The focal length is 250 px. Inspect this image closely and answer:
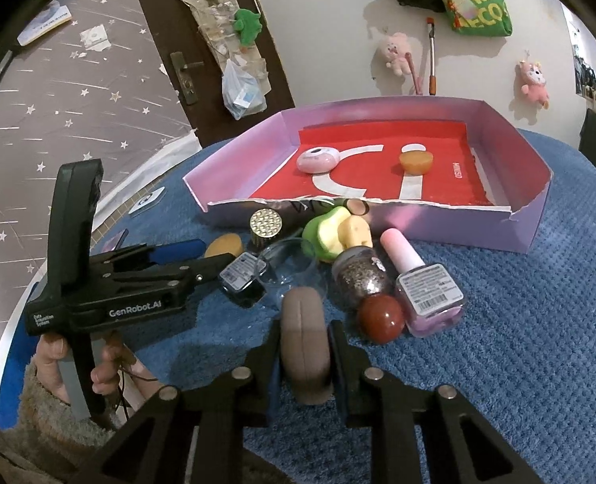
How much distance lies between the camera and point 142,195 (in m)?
0.68

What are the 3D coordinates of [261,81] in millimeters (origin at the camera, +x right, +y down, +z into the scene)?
(-199, -874, 1104)

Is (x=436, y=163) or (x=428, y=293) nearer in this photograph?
(x=428, y=293)

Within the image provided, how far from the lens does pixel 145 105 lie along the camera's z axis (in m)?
0.61

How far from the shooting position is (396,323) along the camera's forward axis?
111mm

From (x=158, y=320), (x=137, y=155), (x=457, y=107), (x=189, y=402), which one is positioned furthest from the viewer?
(x=137, y=155)

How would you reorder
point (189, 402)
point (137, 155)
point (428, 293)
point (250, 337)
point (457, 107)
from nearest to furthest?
1. point (189, 402)
2. point (428, 293)
3. point (250, 337)
4. point (457, 107)
5. point (137, 155)

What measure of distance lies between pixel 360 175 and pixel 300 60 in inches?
54.45

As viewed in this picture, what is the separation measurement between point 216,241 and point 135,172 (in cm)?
65.0

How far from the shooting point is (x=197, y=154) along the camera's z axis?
0.66m

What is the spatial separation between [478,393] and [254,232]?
184 millimetres

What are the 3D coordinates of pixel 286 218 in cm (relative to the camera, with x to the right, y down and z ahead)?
(-0.9, -1.9, 19.6)

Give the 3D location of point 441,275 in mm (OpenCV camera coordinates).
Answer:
(80, 17, 119)

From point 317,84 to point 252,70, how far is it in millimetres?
449

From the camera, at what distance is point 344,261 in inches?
5.52

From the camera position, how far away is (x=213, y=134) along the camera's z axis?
940 millimetres

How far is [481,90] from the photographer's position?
0.80 m

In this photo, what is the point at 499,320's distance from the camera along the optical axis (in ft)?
0.33

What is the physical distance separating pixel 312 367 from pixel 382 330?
0.05 meters

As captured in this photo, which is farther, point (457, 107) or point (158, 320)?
point (457, 107)

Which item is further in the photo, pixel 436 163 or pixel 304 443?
pixel 436 163

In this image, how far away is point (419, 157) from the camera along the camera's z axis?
0.23 metres

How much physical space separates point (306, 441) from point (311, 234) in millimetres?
123
